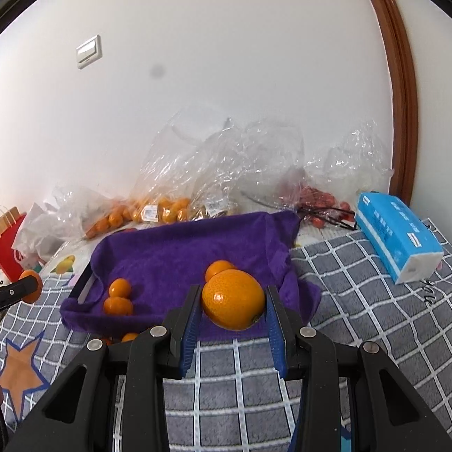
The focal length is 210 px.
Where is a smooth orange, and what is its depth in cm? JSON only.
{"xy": [233, 301], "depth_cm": 10.1}
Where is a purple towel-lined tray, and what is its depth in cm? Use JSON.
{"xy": [162, 261], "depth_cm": 34.9}
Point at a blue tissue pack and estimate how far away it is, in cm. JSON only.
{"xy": [405, 245], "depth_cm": 20.2}
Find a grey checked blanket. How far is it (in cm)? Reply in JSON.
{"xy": [232, 402], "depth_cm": 15.5}
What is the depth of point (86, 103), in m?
0.399
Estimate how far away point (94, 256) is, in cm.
33.4
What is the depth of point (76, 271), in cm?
36.3
